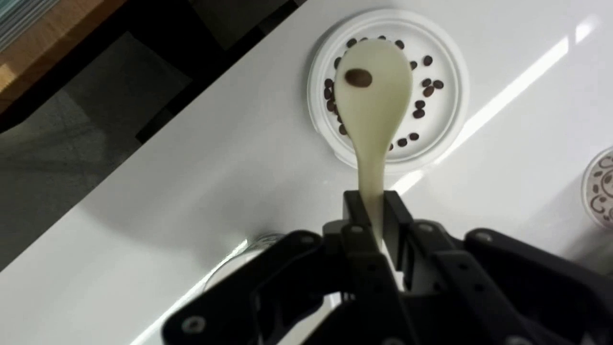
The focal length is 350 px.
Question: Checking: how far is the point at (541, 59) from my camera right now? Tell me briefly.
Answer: Looks like 33.4 cm.

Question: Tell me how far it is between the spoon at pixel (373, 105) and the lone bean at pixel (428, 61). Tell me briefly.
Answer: Straight line: 18.8 cm.

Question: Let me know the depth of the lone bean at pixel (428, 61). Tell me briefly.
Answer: The lone bean at pixel (428, 61) sits about 32.9 cm away.

